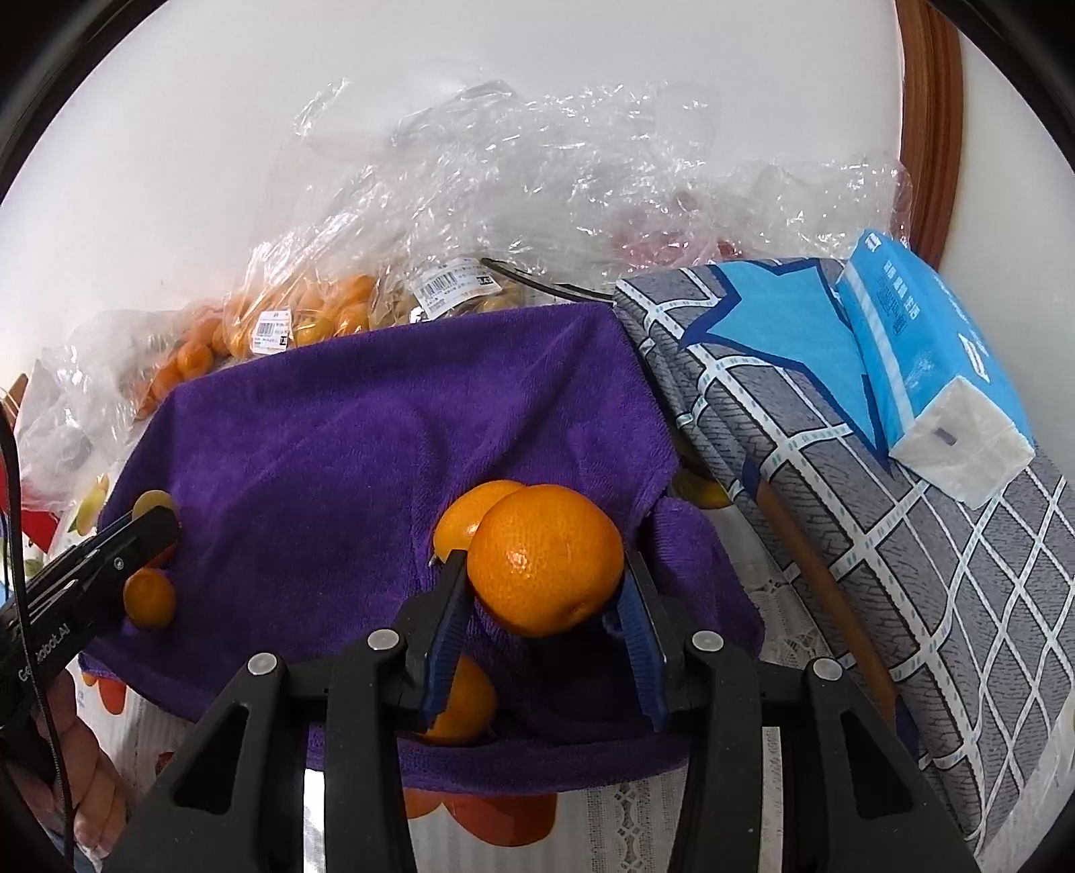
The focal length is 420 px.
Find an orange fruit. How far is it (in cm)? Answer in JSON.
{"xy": [546, 553], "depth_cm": 9.6}
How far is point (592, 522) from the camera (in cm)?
10.3
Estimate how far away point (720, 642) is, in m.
0.07
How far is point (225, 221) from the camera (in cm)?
27.2
